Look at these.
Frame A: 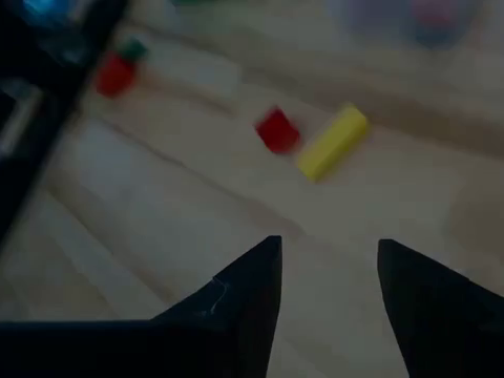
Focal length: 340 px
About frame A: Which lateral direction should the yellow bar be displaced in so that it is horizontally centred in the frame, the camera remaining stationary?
left
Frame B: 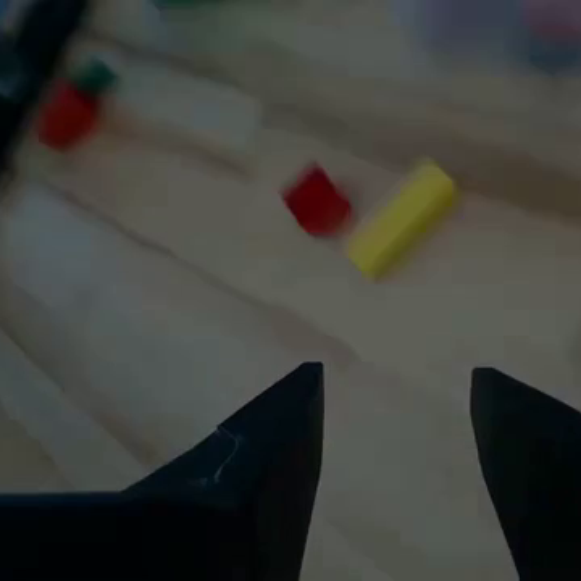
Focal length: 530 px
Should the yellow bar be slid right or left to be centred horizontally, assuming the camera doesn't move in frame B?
left
